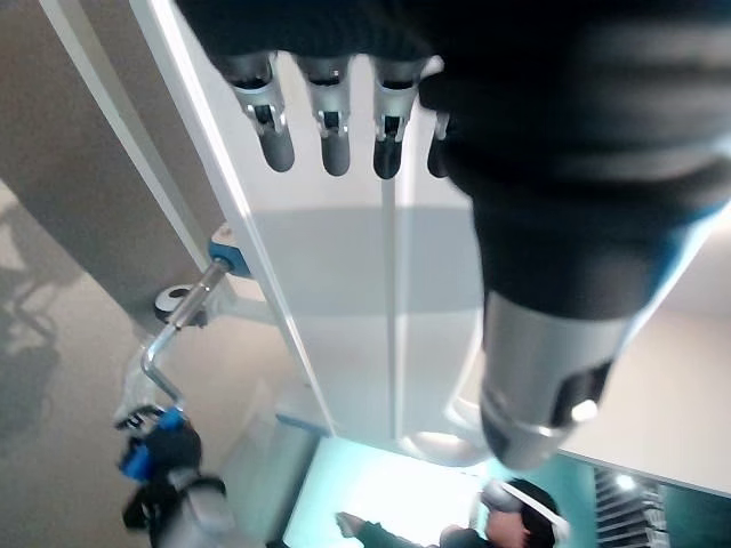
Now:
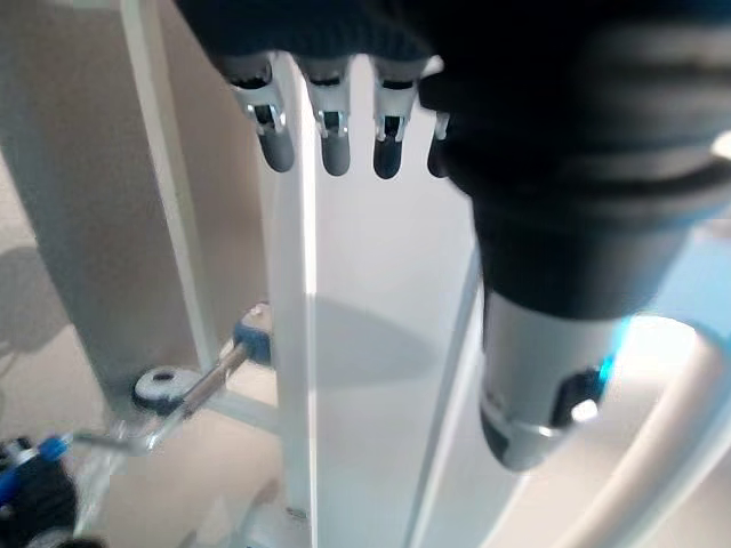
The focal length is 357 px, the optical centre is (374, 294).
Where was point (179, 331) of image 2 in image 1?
[179, 251]
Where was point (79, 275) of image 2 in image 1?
[64, 214]
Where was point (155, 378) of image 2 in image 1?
[171, 296]
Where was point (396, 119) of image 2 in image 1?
on the gripper
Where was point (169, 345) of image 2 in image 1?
[173, 265]
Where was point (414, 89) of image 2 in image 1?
on the gripper
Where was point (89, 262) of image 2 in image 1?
[68, 199]
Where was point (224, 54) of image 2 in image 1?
on the gripper
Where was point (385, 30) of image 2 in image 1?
on the gripper
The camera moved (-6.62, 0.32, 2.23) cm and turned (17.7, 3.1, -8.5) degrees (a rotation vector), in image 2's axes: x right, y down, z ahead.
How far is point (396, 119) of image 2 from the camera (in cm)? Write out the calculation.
In image 1: it moves with the camera, so can't triangulate
Depth ≈ 14.9 cm
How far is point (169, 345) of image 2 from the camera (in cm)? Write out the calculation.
In image 1: (173, 265)
Lens distortion: small
Corrected for the turn = (173, 265) rotated by (-17.7, -3.1, 8.5) degrees = (143, 345)
Parallax in x = 143 − 169 = -26 px
Pixels from centre = 143 − 374 = -231 px
Depth = (focal length × move right − pixels from centre × move ahead) ÷ parallax = (357 × (-6.62) − (-231) × 2.23) ÷ (-26) = (-2363.34 − (-515.13)) ÷ (-26) = -1848.21 ÷ (-26) = 71.1 cm
